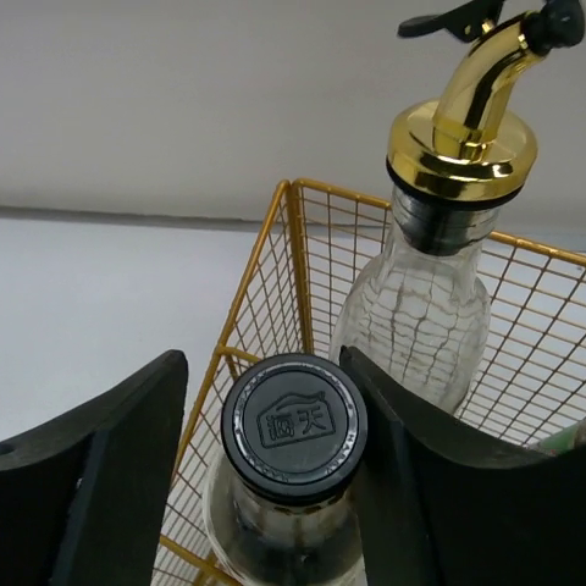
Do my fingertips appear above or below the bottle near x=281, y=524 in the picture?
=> Above
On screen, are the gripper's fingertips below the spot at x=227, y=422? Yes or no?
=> No
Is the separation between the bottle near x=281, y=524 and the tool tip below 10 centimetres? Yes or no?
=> Yes
